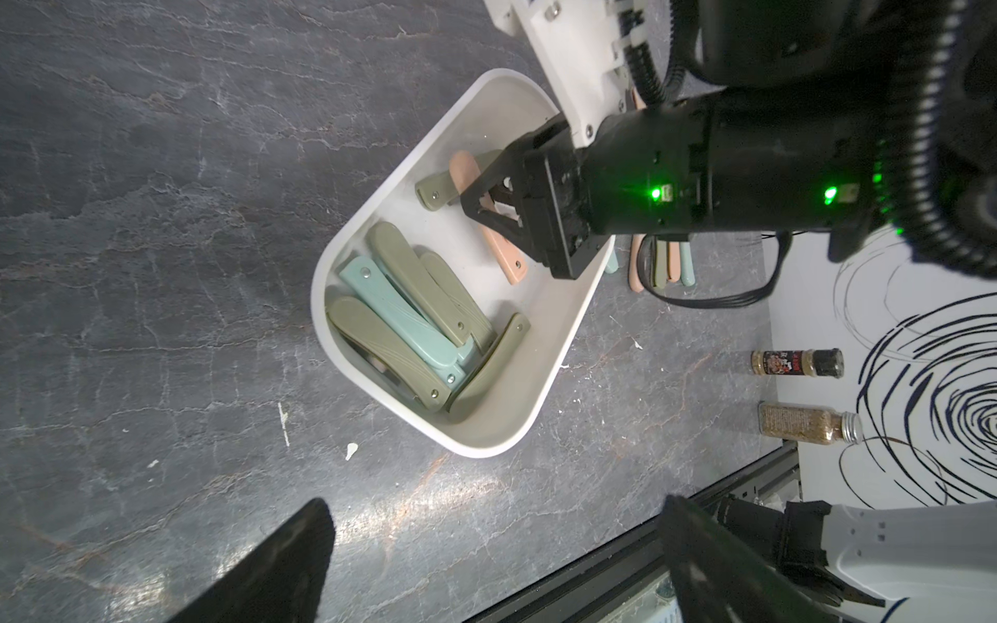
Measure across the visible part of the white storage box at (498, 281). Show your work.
Real size ≈ 16.4 cm
Opposite edges: (385, 180), (569, 345)
Apparent size = √((569 − 385)² + (345 − 180)²) = 247 px
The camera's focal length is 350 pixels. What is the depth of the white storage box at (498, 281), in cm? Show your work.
Depth = focal length × real size ÷ apparent size = 350 × 16.4 ÷ 247 = 23.2 cm
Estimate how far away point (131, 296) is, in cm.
18.2
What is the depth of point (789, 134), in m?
0.122
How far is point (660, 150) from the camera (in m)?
0.150
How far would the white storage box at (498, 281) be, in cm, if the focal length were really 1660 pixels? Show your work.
Depth = focal length × real size ÷ apparent size = 1660 × 16.4 ÷ 247 = 110.2 cm
